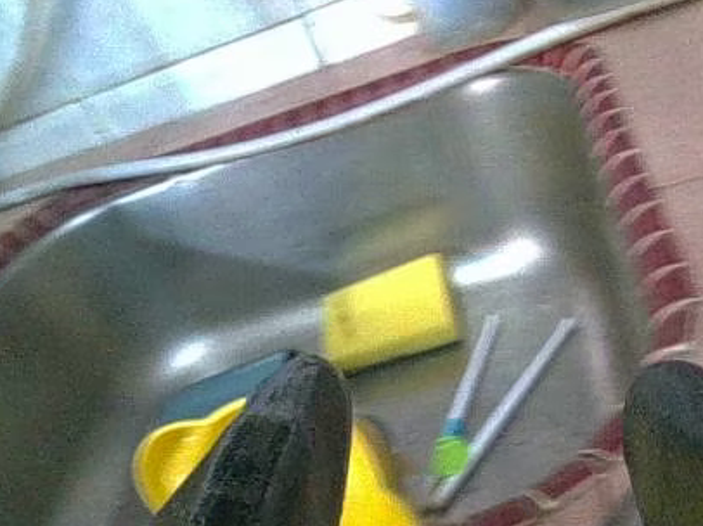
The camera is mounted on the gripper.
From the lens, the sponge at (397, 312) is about 478mm away.
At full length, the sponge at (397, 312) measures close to 94mm.
